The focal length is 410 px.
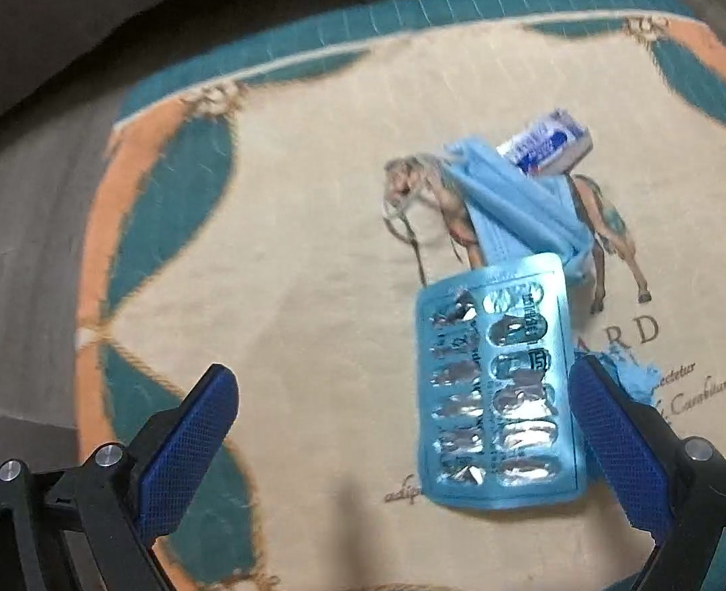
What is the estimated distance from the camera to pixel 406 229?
20.2 centimetres

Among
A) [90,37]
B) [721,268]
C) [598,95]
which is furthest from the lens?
[90,37]

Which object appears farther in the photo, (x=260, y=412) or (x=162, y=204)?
(x=162, y=204)

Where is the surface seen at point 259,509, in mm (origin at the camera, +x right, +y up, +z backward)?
(-49, -98, -168)

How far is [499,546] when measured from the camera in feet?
0.471

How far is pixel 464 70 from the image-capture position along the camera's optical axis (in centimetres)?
22.6

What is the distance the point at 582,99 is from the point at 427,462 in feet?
0.729

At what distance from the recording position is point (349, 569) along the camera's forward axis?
15.3 centimetres

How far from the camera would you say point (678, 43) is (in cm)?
20.2

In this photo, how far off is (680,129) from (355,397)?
247 mm

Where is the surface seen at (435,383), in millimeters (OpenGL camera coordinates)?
(29, -37, -167)

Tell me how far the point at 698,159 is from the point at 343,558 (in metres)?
0.287

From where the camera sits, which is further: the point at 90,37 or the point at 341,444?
the point at 90,37

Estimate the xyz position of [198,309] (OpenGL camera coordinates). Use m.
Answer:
(-0.086, -0.009, -0.206)

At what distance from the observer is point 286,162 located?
0.747ft

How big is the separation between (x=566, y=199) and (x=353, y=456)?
15.2 centimetres

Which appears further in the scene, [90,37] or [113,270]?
[90,37]

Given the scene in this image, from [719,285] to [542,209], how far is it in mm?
114

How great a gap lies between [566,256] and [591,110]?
0.123 meters

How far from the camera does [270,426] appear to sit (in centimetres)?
18.1

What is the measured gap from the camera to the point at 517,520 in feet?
0.479

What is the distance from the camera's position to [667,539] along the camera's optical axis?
44 millimetres

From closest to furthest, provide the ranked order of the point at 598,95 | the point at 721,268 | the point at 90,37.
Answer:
the point at 721,268 < the point at 598,95 < the point at 90,37
